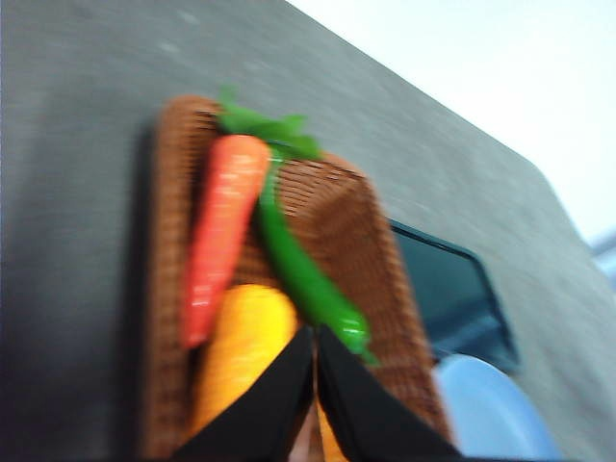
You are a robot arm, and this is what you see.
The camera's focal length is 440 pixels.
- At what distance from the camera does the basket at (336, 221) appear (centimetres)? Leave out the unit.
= 38.8
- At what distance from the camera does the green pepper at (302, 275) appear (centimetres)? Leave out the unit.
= 31.3
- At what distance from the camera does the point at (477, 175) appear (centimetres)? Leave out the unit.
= 81.2
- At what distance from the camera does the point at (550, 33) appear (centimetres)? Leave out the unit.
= 81.0
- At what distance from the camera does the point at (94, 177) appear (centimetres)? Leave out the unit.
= 29.3
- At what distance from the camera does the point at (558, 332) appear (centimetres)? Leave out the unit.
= 64.5
